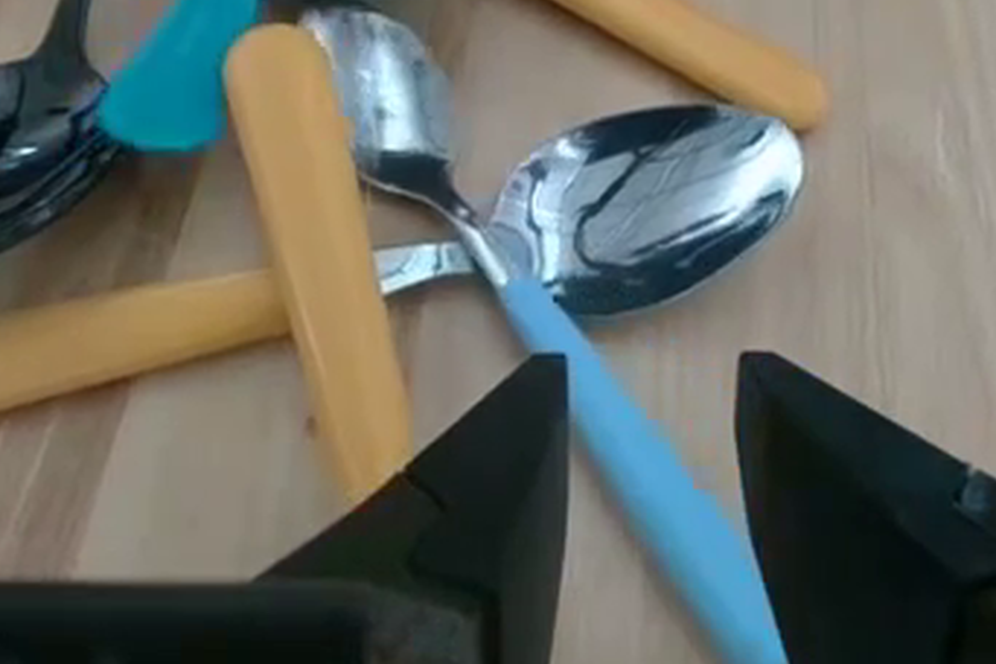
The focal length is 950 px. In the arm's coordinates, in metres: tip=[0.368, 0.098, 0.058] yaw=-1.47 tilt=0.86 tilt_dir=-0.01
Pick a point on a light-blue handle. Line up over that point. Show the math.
Light-blue handle: at (700, 546)
Where the gripper would land: (570, 507)
Gap right in the picture ≈ 0.022 m
Gap up in the picture ≈ -0.007 m
Picture right, in the arm's axes = (cos(yaw), sin(yaw)) = (cos(-1.47), sin(-1.47)) = (0.101, -0.995)
Picture up, in the arm's axes = (-sin(yaw), cos(yaw)) = (0.995, 0.101)
Move = gap right × picture right + gap up × picture up = 0.022 × (0.101, -0.995) + (-0.007) × (0.995, 0.101) = (-0.005, -0.023) m
Target = tip + move = (0.368, 0.098) + (-0.005, -0.023) = (0.363, 0.075) m
Length of the move = √((-0.005)² + (-0.023)²) = 0.024 m
Already lined up (within 0.02 m)? 0.024 ≥ 0.02, so no
